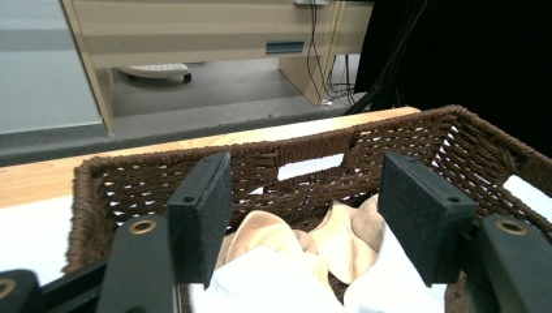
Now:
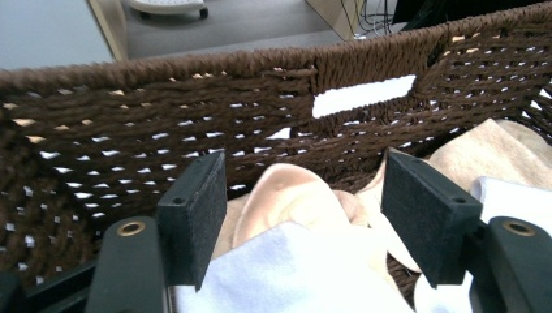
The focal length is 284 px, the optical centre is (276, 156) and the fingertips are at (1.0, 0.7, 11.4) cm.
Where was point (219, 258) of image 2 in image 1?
[218, 269]
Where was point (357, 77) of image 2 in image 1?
[304, 156]
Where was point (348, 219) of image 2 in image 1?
[302, 249]
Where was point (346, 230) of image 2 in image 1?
[301, 255]
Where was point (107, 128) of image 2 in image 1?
[152, 187]
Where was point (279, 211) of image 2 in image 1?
[255, 243]
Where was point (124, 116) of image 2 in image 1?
[164, 180]
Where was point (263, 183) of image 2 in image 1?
[245, 223]
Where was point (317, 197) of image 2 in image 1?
[281, 234]
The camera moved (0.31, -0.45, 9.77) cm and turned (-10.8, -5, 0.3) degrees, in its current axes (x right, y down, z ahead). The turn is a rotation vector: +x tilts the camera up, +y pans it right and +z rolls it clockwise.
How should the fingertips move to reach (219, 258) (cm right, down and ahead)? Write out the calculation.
Match in image 1: (218, 269)
Lens distortion: small
Corrected for the turn = (218, 269) rotated by (10.8, 5, -0.3) degrees = (246, 210)
Shift in y = 210 − 258 = -48 px
Pixels from centre = 210 − 156 = 54 px
Depth = (focal length × move down − pixels from centre × move ahead) / shift = (284 × (-0.45) − 54 × 9.77) / (-48) = (-127.8 − 527.58) / (-48) = -655.38 / (-48) = 13.7 cm
Right of the camera = (x − centre x) × depth / focal length = (219 − 276) × 13.7 / 284 = -2.7 cm
Down from the camera = (y − centre y) × depth / focal length = (258 − 156) × 13.7 / 284 = 4.9 cm
Offset = (right, down, depth) − fingertips = (-2.7, 4.9, 13.7) − (1.0, 0.7, 11.4) = (-3.7, 4.2, 2.3) cm
Would closing now pinch that exact spot? no
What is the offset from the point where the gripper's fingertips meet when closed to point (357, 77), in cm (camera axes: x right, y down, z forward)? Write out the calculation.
Match in image 1: (304, 156)
Lens distortion: small
Corrected for the turn = (304, 156) rotated by (10.8, 5, -0.3) degrees = (330, 101)
Shift in x = 330 − 357 = -27 px
Pixels from centre = 330 − 276 = 54 px
Depth = (focal length × move right − pixels from centre × move ahead) / shift = (284 × 0.31 − 54 × 9.77) / (-27) = (88.04 − 527.58) / (-27) = -439.54 / (-27) = 16.3 cm
Right of the camera = (x − centre x) × depth / focal length = (357 − 276) × 16.3 / 284 = 4.6 cm
Down from the camera = (y − centre y) × depth / focal length = (77 − 156) × 16.3 / 284 = -4.5 cm
Offset = (right, down, depth) − fingertips = (4.6, -4.5, 16.3) − (1.0, 0.7, 11.4) = (3.6, -5.2, 4.9) cm
Would closing now pinch that exact spot? no
